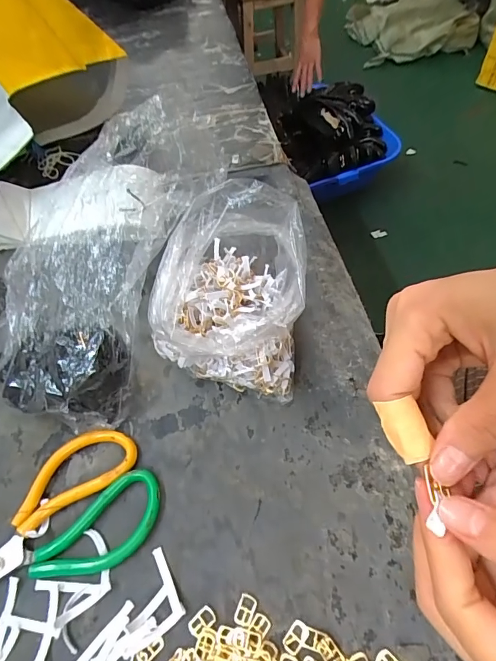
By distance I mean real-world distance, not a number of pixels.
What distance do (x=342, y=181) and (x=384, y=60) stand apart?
40.44 inches

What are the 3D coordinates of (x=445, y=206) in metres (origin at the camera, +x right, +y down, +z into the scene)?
(0.730, -0.461, 1.508)

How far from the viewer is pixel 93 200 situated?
0.439 m

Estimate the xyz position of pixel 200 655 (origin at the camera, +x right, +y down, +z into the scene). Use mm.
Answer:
(-31, 212, 266)

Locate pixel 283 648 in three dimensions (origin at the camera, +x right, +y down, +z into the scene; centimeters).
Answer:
(2.3, 20.8, 26.6)

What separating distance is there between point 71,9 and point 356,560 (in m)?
0.644

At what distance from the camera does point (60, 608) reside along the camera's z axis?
0.949 feet

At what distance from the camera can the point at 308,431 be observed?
1.127ft

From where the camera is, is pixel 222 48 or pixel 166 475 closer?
pixel 166 475

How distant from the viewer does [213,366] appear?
348mm

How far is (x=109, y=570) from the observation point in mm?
298

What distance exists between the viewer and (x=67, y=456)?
345mm

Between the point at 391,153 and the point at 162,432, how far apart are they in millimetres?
1322

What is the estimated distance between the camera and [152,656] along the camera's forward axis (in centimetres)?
27.0

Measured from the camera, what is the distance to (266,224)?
0.374 metres

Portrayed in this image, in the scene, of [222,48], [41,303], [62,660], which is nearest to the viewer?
[62,660]

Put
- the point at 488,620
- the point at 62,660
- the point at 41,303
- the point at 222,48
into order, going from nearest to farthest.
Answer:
the point at 488,620
the point at 62,660
the point at 41,303
the point at 222,48

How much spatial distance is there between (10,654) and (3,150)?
44.7 cm

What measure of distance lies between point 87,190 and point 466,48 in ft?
7.264

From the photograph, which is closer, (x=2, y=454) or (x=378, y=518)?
(x=378, y=518)

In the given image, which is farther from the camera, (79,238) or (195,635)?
(79,238)

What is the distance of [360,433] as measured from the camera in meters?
0.339

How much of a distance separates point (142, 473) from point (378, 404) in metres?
0.226
